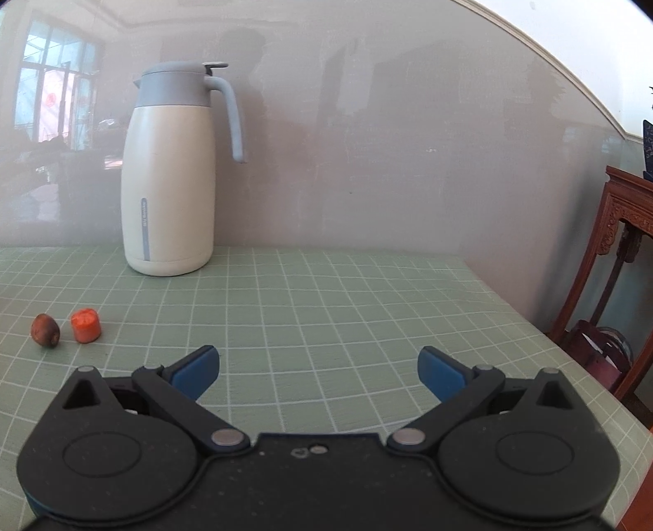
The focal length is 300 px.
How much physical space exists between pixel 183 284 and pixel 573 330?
0.91m

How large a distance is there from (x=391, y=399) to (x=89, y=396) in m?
0.22

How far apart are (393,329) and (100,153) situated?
505mm

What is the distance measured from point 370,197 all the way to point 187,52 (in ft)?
1.29

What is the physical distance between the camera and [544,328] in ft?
2.82

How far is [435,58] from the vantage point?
0.44 meters

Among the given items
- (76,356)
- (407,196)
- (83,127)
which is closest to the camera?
(76,356)

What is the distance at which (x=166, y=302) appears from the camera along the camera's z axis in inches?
12.01

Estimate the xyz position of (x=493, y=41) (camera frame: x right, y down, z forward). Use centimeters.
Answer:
(35.0, -47.0, 44.3)

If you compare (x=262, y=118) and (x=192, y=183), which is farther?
(x=262, y=118)

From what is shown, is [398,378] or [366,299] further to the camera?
[366,299]

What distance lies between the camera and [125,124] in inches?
14.47

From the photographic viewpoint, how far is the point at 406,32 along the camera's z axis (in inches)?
16.14

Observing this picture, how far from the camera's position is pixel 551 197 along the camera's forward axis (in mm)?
639

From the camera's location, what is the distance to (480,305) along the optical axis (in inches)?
16.45

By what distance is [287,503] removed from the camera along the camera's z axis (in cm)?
3.9

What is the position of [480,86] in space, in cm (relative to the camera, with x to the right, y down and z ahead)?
(30.7, -35.9, 48.0)

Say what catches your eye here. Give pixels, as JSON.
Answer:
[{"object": "carved wooden stand", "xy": [628, 252]}, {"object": "brown fruit", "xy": [45, 330]}]
